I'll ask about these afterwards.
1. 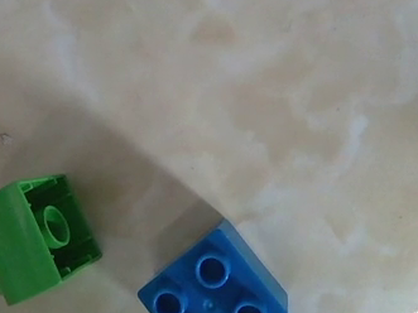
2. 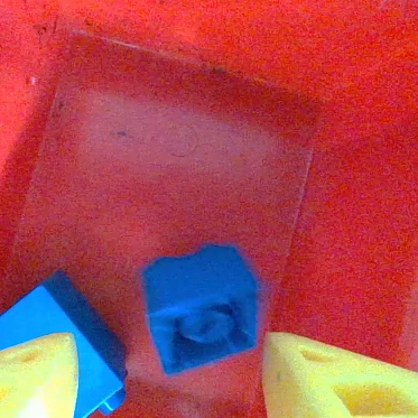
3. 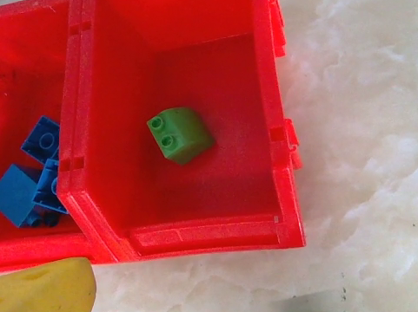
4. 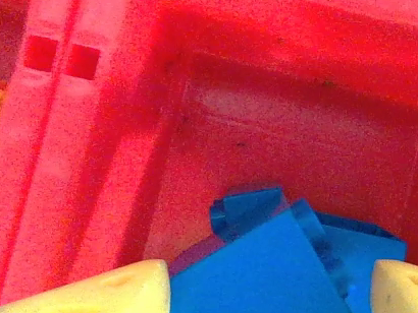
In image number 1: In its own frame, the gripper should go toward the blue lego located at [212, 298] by 0.4cm to the right and 3.5cm down.
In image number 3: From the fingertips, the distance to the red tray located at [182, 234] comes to 12.4cm.
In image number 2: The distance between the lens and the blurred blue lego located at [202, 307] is 13.4cm.
